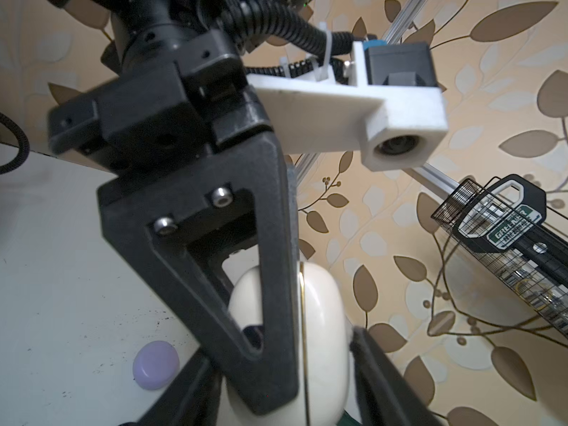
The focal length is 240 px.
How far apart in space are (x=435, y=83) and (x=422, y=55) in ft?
0.05

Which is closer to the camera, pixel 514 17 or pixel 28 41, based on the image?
pixel 28 41

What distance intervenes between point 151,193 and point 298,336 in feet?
0.22

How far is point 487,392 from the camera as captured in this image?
47.8cm

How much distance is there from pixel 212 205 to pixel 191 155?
0.02 m

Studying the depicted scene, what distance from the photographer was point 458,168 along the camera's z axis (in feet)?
1.90

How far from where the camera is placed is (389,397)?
0.06 metres

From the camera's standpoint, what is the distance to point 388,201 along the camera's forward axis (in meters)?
0.67

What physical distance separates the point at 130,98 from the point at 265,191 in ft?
0.16

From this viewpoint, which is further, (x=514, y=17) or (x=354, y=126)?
(x=514, y=17)

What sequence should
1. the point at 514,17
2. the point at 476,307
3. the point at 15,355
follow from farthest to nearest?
the point at 514,17
the point at 476,307
the point at 15,355

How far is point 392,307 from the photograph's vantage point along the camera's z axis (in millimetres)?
621

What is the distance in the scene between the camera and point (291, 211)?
0.288ft

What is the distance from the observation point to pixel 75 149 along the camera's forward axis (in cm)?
7.6

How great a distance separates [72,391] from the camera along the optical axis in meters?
0.25

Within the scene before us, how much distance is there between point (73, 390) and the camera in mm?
247

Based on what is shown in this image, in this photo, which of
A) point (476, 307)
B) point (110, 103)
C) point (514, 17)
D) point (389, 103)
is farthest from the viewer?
point (514, 17)

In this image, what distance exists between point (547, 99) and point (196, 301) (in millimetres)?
765

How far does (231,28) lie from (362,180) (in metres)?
0.71

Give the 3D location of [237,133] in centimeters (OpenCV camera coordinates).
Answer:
(-1.5, -2.5, 8.0)

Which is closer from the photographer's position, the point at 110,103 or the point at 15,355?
the point at 110,103

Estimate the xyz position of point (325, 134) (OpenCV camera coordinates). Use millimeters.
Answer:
(21, -37, 118)

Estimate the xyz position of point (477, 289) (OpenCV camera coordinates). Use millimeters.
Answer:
(420, 155, 514)
